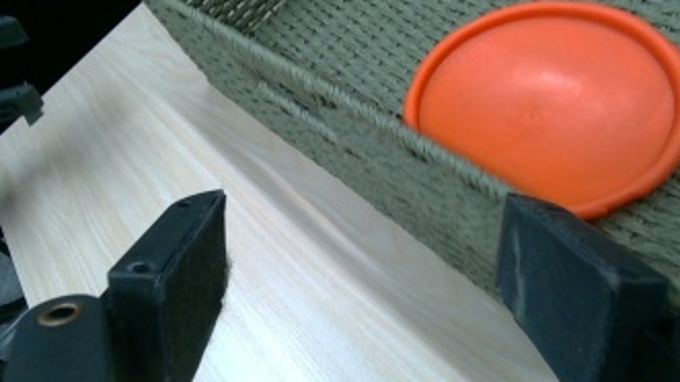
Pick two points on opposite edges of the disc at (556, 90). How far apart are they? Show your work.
Actual span ~ 14.7 cm
Opposite edges: (453, 31), (679, 161)
Apparent span = sqrt((679 - 453)**2 + (161 - 31)**2) = 261 px
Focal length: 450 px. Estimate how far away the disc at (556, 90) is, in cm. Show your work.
Depth = focal length * actual span / apparent span = 450 * 14.7 / 261 = 25.3 cm
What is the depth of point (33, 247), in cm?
41.7
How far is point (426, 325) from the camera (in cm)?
24.2
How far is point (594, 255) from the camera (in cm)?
7.2
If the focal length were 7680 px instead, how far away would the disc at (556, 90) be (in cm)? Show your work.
Depth = focal length * actual span / apparent span = 7680 * 14.7 / 261 = 432.6 cm
